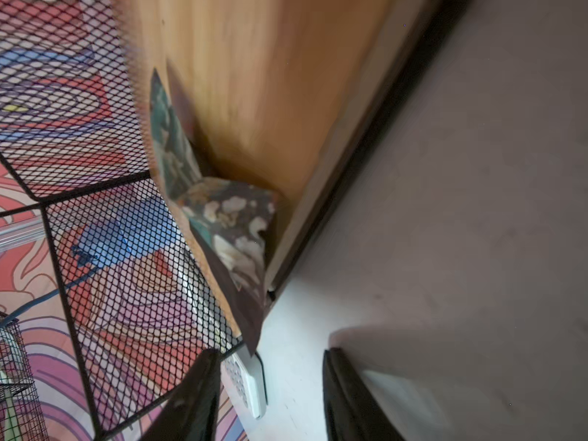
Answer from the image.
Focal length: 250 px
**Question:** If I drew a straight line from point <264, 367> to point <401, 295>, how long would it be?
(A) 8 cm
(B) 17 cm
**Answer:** (B) 17 cm

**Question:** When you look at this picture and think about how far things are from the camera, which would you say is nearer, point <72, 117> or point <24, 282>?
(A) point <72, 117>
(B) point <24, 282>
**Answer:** (A) point <72, 117>

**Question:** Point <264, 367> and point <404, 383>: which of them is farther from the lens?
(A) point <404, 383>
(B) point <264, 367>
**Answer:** (B) point <264, 367>

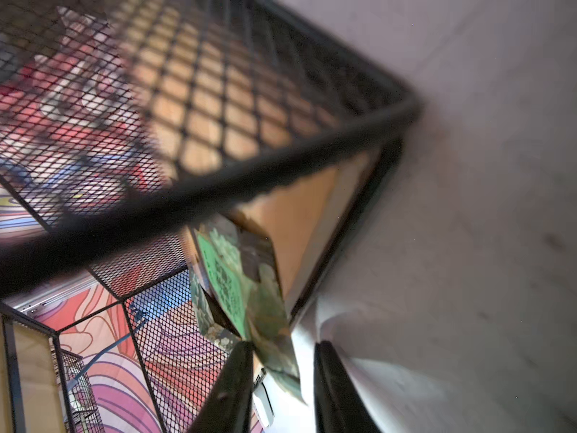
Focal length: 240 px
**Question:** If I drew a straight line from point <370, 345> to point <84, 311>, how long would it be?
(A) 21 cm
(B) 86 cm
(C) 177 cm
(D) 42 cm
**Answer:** (B) 86 cm

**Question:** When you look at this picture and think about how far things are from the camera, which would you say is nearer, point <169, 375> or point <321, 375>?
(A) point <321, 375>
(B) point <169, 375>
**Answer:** (A) point <321, 375>

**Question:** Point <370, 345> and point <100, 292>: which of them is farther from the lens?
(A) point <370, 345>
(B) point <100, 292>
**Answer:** (B) point <100, 292>

